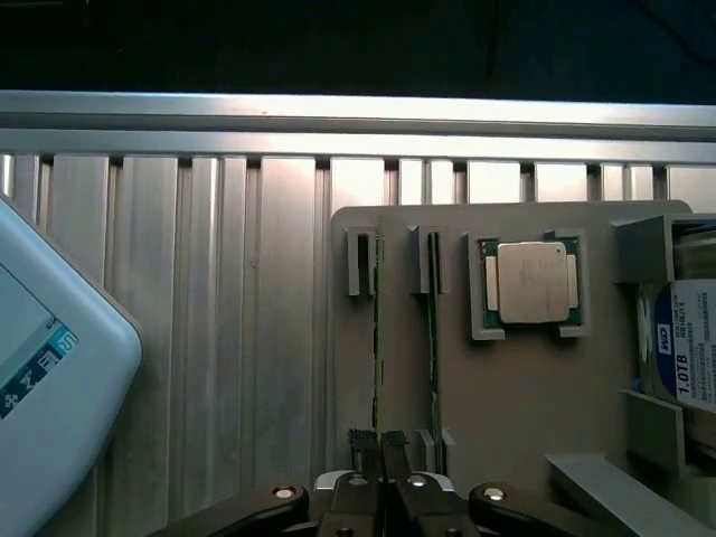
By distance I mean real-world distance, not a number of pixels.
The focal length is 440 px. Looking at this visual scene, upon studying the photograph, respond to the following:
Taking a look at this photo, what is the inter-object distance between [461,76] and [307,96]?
1.014 m

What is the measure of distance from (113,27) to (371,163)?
1.207m

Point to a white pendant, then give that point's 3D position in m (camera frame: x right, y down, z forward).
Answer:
[45, 369], at (-0.150, 0.046, 0.210)

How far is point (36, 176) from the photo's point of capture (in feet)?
0.825

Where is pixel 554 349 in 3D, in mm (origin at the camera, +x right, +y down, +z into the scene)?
(109, 42, 242)

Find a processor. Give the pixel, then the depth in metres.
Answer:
[531, 280], 0.230 metres

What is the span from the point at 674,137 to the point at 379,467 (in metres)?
0.270

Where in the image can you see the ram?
(378, 324)

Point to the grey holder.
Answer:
(503, 392)

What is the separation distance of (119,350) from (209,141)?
126 mm

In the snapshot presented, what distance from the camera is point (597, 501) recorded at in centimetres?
19.3

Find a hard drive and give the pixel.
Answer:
(682,358)

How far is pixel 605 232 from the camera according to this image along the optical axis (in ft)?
0.813

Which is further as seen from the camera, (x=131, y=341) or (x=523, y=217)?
(x=523, y=217)

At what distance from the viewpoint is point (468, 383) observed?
0.786 ft

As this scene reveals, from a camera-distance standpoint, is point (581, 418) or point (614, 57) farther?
point (614, 57)

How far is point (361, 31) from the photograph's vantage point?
113.7 centimetres

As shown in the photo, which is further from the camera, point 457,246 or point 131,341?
point 457,246

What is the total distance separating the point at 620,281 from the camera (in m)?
0.244

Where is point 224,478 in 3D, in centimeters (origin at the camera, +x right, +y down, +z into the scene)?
(-7.4, 11.4, 24.5)

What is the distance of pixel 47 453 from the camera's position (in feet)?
0.681

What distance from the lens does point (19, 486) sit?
8.14 inches
